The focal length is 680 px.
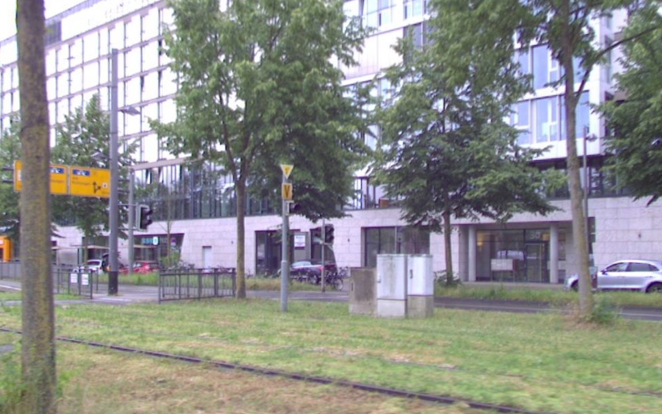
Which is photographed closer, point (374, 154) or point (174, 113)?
point (374, 154)

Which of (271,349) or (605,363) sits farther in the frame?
(271,349)

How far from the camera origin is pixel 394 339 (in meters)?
10.9

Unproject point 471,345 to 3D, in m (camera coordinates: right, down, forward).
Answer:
(2.09, 2.00, 10.09)

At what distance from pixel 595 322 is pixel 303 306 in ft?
27.5

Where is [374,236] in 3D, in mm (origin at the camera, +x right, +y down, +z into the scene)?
(3194, 2139, 50321)

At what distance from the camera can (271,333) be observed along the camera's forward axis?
1192 centimetres

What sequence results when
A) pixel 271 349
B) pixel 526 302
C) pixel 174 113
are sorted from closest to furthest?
pixel 271 349 → pixel 526 302 → pixel 174 113

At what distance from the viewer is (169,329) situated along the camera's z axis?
12.4 meters

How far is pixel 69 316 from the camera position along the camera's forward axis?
15171 mm

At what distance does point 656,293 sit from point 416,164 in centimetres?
1037

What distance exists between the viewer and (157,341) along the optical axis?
10.7 meters

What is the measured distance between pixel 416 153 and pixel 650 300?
10.5 metres

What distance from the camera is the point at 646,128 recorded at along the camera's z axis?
2198 cm

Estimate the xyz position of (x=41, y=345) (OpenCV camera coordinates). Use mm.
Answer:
(-4546, 2105, 10513)

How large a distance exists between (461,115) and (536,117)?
32.0 ft

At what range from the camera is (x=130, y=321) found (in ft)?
45.6

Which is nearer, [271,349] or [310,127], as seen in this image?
[271,349]

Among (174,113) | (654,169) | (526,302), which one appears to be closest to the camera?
(654,169)

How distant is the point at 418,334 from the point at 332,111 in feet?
31.9

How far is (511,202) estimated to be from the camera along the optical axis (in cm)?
2762

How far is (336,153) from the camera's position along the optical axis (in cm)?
1812

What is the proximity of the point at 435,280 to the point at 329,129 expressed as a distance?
18.8 feet
